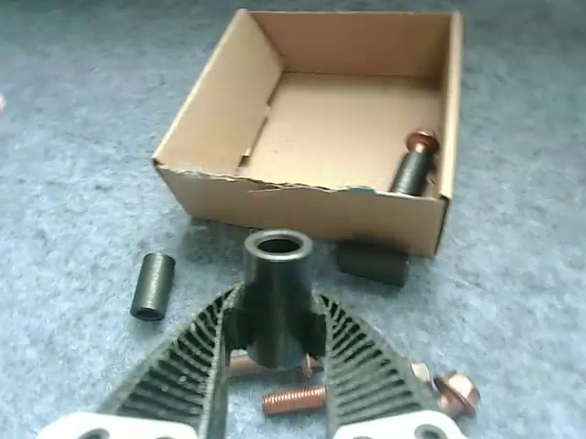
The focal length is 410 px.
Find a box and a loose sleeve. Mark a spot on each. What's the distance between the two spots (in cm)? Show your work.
Box: at (302, 206), depth ~ 21.7 cm
Loose sleeve: at (153, 286), depth ~ 21.9 cm
Gap across the image ~ 9.0 cm
Depth gap = 21.9 - 21.7 = 0.2 cm
Straight-line distance = sqrt(gap across the image**2 + depth gap**2) = sqrt(9.0**2 + 0.2**2) = 9.0 cm
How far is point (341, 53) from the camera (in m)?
0.309
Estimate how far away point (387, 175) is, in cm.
25.8
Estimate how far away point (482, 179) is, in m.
0.247
